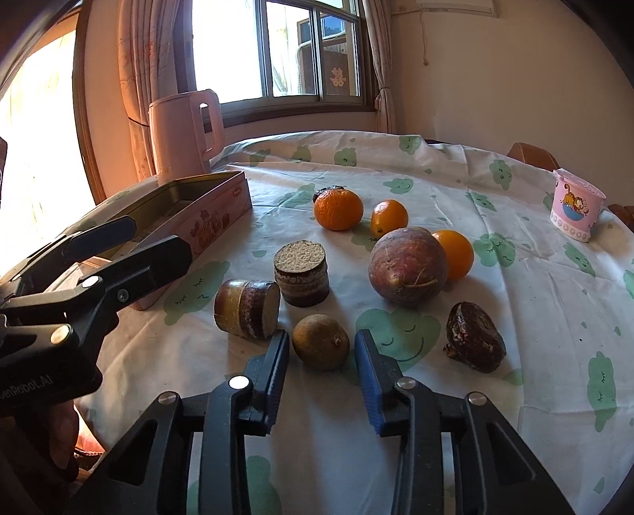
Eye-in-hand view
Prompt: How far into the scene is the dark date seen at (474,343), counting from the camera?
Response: 9.4 cm

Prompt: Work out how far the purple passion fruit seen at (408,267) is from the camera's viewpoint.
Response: 12.2 cm

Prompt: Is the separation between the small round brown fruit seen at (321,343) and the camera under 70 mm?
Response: no

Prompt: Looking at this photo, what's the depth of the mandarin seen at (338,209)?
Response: 21.2 cm

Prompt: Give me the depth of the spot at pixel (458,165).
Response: 33.4 cm

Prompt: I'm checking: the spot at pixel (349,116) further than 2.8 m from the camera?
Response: no

